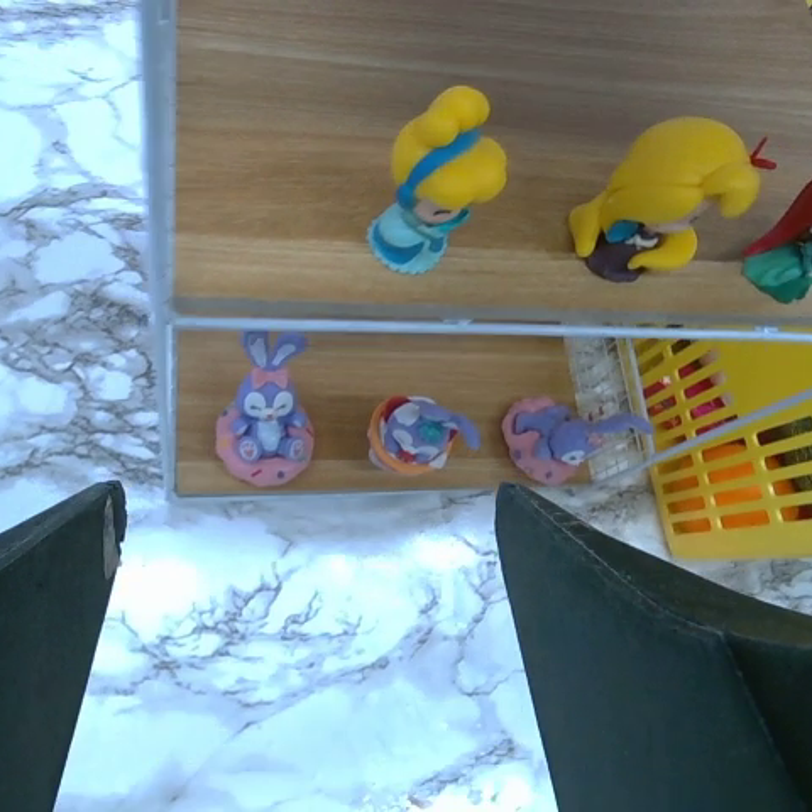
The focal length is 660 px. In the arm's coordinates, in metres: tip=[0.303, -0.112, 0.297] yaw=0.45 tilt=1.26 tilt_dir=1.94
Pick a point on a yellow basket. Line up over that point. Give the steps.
Yellow basket: at (780, 486)
Going straight down, the gripper lands at: (224, 609)
Gap right in the picture ≈ 0.302 m
Gap up in the picture ≈ 0.060 m
Picture right, in the arm's axes = (cos(yaw), sin(yaw)) = (cos(0.45), sin(0.45)) = (0.900, 0.435)
Picture up, in the arm's axes = (-sin(yaw), cos(yaw)) = (-0.435, 0.900)
Move = gap right × picture right + gap up × picture up = 0.302 × (0.900, 0.435) + 0.060 × (-0.435, 0.900) = (0.246, 0.185) m
Goal = tip + move = (0.303, -0.112) + (0.246, 0.185) = (0.549, 0.073) m
Length of the move = √(0.246² + 0.185²) = 0.308 m
Lined up already (within 0.02 m)? 0.308 ≥ 0.02, so no
